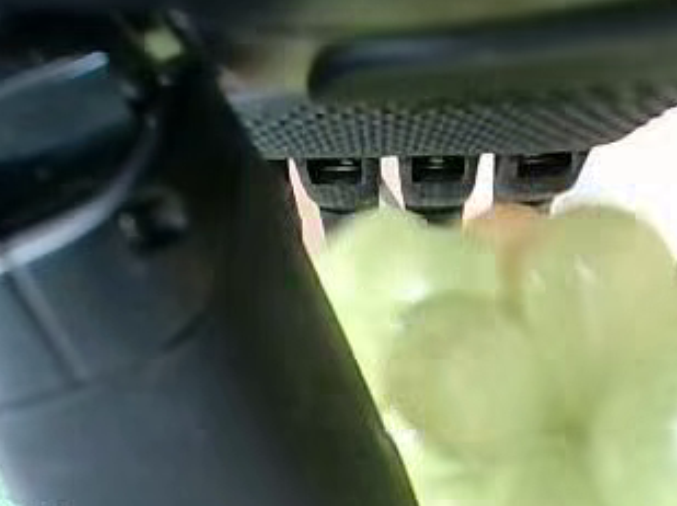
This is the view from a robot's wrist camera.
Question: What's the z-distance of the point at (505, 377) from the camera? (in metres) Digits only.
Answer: 0.086

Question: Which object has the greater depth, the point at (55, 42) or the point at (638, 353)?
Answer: point at (638, 353)

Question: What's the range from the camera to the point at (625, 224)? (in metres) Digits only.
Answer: 0.090

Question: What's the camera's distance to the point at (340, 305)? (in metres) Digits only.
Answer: 0.102

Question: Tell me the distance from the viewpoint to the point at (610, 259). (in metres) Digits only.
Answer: 0.088

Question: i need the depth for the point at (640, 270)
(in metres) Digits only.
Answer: 0.088

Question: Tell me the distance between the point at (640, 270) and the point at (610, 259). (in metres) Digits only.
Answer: 0.004

